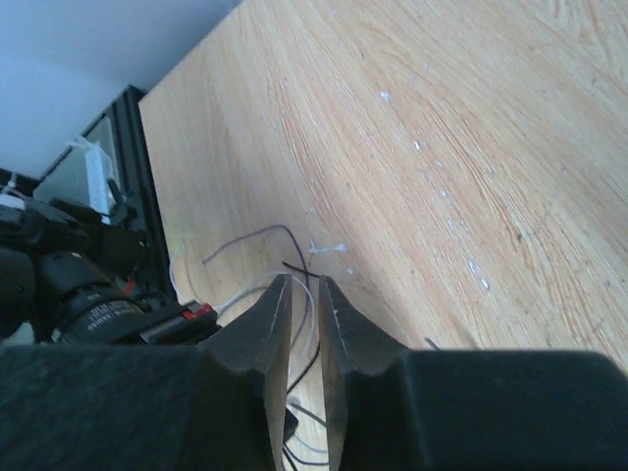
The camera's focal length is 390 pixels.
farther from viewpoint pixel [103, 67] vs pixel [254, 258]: Pixel [103, 67]
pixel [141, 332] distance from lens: 9in
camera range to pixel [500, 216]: 11in
